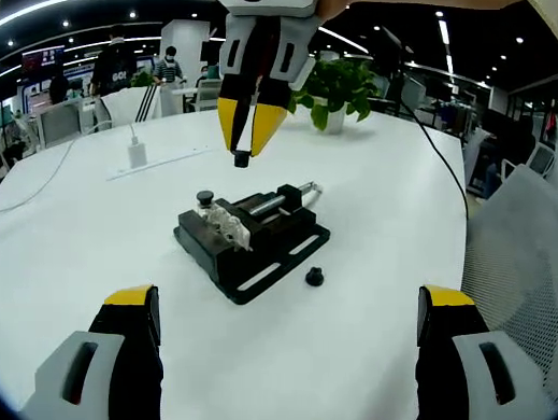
Tell me whether point column 334, row 259 is closer to the camera than point column 353, row 381. (yes/no)
no
Tell me whether point column 180, row 116 is closer to the camera than point column 349, row 348. (yes/no)
no
Tell me whether point column 335, row 136 is closer to the camera than point column 332, row 355. (yes/no)
no
